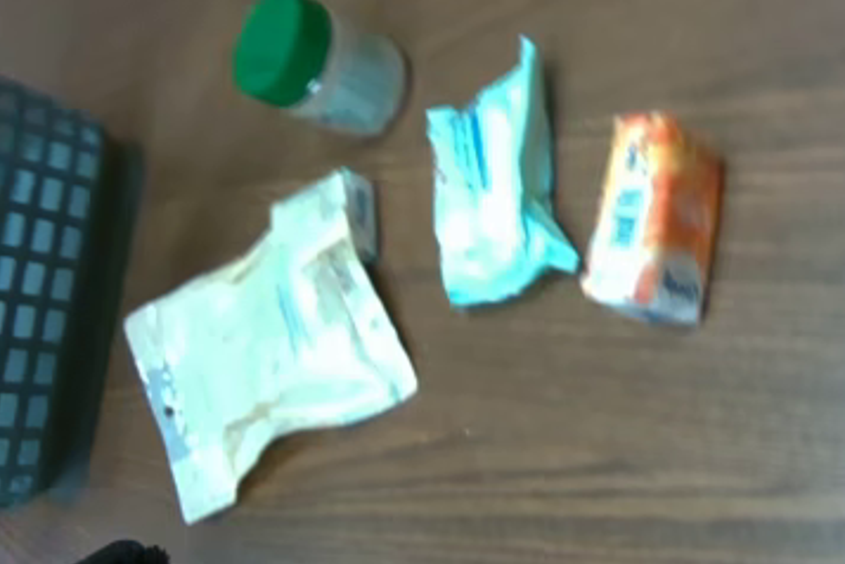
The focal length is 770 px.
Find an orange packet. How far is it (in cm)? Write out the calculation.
Position in the image: (656, 219)
Opposite edges: (638, 316), (678, 123)
Span in pixels = √((678 - 638)² + (316 - 123)²) = 197 px
Physical span ≈ 7.6 cm
Distance = focal length · physical span / span in pixels = 770 · 7.6 / 197 = 29.7 cm
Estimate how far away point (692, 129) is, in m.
0.345
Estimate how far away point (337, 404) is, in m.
0.446
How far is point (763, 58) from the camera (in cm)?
32.9
